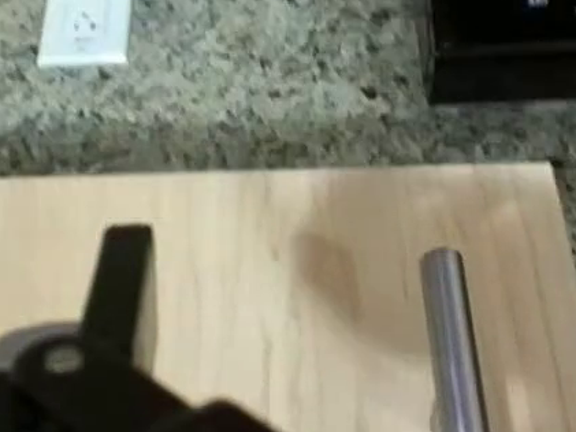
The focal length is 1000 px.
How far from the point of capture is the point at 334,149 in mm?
698

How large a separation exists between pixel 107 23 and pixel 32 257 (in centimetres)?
49.8

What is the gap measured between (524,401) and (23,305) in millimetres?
148

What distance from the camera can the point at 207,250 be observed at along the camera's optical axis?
0.313m

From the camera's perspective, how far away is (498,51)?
65.8 cm

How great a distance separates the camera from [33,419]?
11.0 centimetres

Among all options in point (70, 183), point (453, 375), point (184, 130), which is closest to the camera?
point (453, 375)

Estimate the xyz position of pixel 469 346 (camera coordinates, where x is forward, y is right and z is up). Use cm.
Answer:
(24.7, 4.4, -3.1)

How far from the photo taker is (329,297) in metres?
0.302

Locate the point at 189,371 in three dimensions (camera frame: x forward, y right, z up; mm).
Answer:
(289, -29, -44)

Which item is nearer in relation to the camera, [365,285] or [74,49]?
[365,285]

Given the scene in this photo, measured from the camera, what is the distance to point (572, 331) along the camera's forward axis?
0.292 meters

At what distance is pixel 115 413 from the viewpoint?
106mm

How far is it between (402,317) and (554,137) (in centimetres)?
43.0

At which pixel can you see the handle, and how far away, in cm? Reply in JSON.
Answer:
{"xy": [457, 354], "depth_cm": 24.5}

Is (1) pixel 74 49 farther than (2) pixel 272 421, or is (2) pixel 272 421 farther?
(1) pixel 74 49

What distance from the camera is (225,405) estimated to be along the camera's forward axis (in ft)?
0.330

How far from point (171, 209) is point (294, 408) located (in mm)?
79
